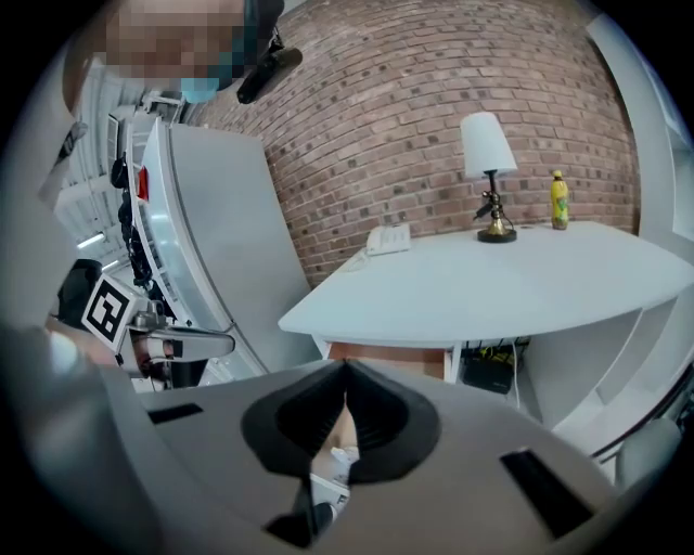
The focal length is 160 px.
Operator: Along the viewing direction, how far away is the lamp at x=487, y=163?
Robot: Approximately 309 mm
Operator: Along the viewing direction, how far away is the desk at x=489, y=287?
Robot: Approximately 248 mm
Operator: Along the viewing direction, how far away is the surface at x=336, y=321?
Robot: Approximately 294 mm
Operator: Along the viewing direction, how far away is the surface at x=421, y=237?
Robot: Approximately 700 mm
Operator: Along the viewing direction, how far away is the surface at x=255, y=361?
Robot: Approximately 594 mm
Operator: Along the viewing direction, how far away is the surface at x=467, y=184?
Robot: Approximately 548 mm
